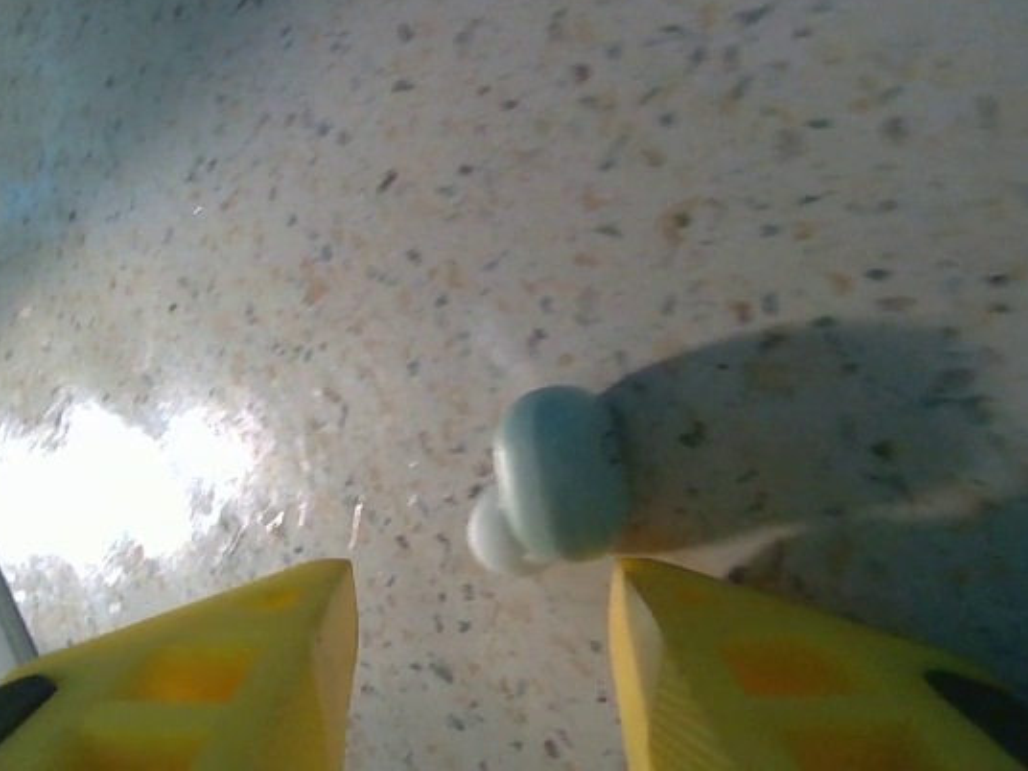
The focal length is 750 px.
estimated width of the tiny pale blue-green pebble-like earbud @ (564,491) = 15 mm.
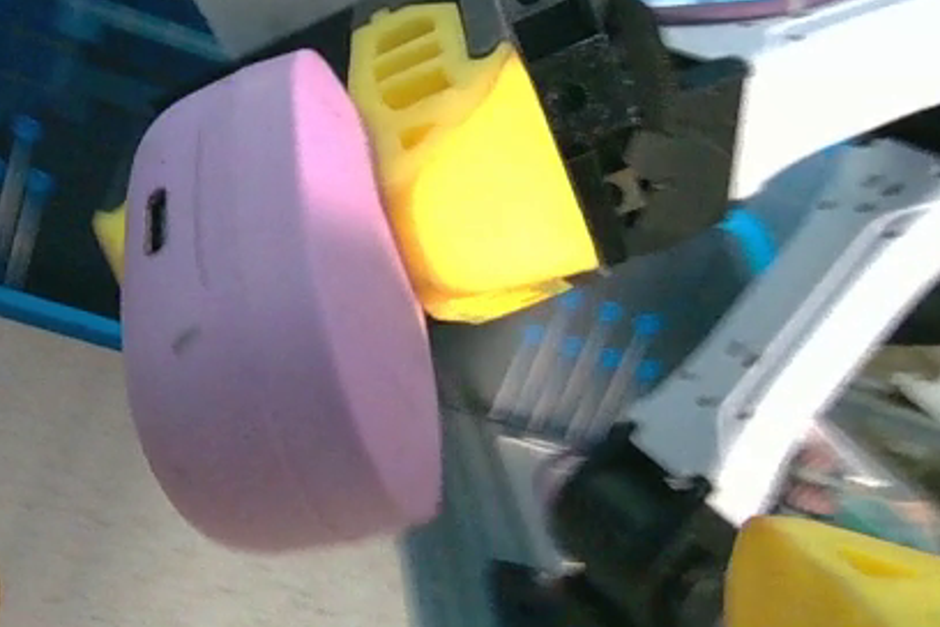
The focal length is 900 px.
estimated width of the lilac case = 33 mm.
